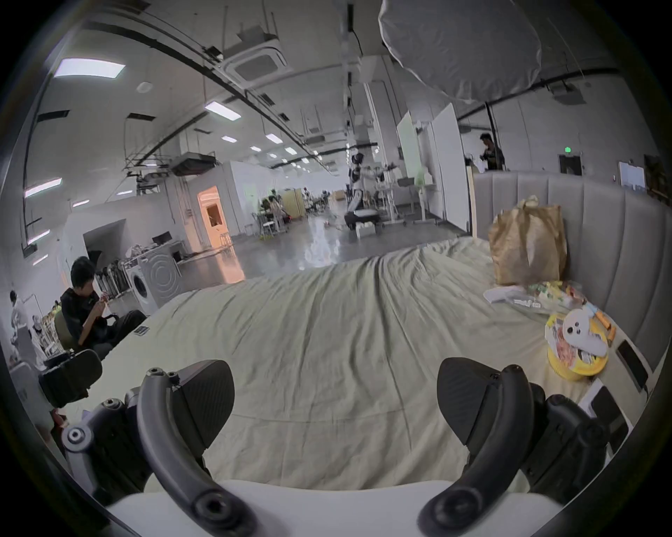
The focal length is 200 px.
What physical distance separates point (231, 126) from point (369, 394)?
800.5 cm

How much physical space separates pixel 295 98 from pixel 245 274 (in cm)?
611.9

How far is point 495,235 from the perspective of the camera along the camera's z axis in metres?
0.50

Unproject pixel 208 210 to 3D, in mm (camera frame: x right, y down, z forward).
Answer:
(-4810, -2206, 6270)

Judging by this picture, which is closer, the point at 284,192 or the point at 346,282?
the point at 346,282

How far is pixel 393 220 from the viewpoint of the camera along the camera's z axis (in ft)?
12.21

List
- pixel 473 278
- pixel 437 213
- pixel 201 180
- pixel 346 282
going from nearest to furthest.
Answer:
pixel 473 278 → pixel 346 282 → pixel 437 213 → pixel 201 180

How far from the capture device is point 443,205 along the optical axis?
307.7 centimetres

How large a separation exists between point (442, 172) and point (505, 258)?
297.3 centimetres

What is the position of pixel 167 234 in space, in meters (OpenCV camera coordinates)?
(-6.073, -1.242, 5.384)

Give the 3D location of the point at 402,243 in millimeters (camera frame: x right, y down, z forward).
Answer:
(919, -357, 2637)

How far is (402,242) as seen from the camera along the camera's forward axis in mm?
2667

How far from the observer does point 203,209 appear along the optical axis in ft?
20.19

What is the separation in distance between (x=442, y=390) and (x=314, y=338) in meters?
0.45

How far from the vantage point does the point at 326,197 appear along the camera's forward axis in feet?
22.46

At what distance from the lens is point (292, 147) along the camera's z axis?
257.12 inches

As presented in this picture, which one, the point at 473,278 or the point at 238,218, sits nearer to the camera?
the point at 473,278

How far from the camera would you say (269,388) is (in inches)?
14.31

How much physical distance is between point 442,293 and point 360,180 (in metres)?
3.67

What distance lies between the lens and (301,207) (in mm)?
6898

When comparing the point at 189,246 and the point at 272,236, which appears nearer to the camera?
the point at 272,236

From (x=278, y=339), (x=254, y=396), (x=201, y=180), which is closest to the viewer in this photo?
(x=254, y=396)

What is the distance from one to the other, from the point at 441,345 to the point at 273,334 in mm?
453
